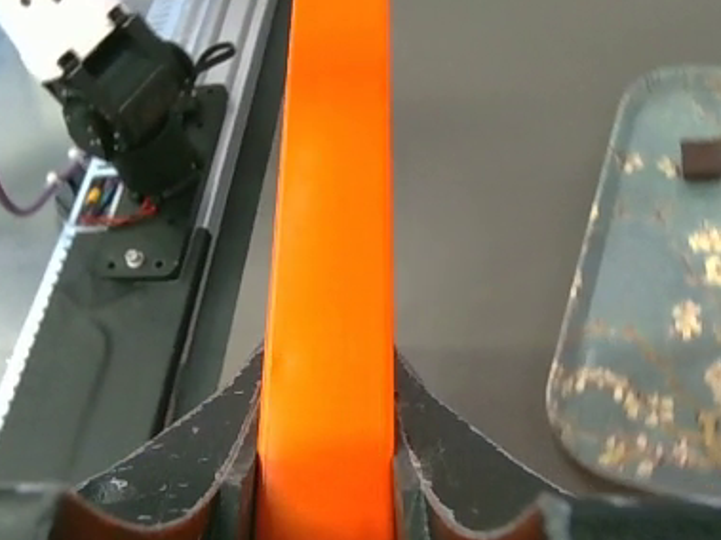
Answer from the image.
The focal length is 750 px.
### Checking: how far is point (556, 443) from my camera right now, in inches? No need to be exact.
17

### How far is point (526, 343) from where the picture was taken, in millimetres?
465

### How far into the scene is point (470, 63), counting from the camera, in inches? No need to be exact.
24

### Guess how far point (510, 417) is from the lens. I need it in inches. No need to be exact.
17

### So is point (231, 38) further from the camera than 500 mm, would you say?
yep

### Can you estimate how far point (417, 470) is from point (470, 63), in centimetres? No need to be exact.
56

